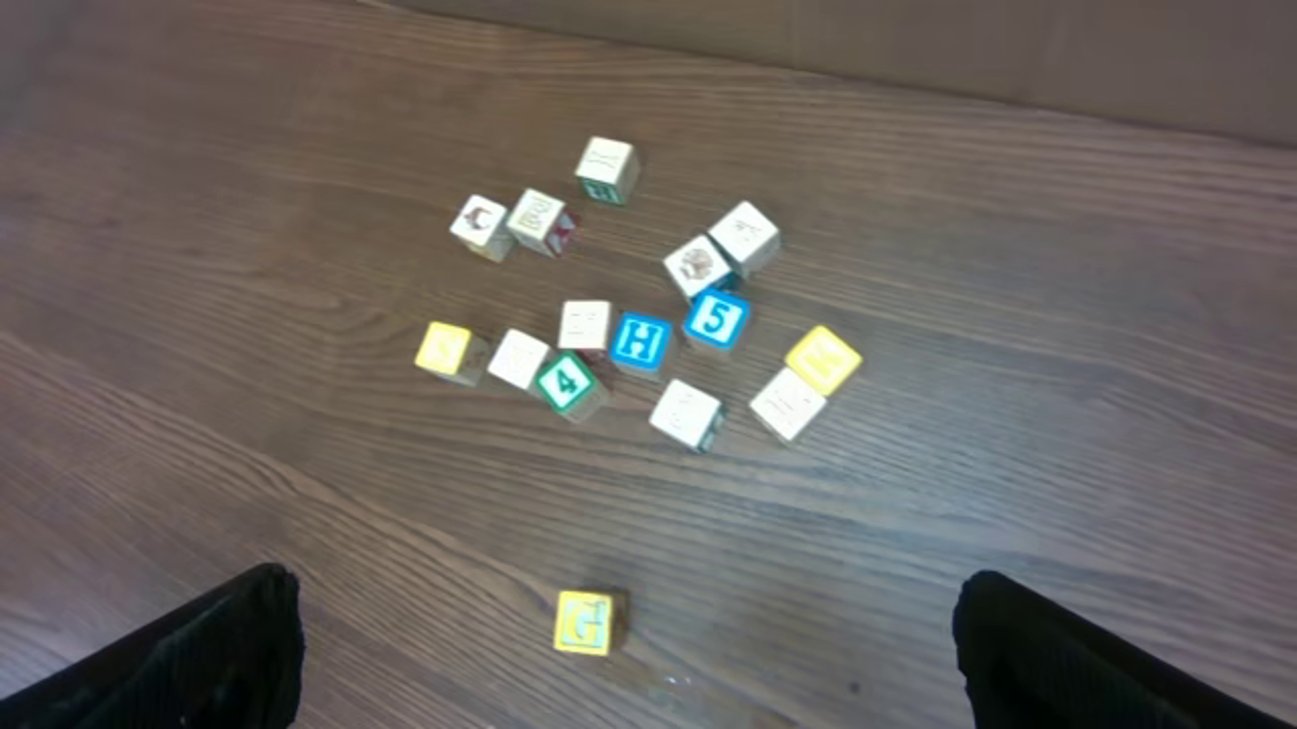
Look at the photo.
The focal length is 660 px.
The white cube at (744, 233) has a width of 3.1 cm.
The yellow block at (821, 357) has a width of 3.0 cm.
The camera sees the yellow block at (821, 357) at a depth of 35.6 cm.
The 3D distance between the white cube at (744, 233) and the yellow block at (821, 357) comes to 8.9 cm.
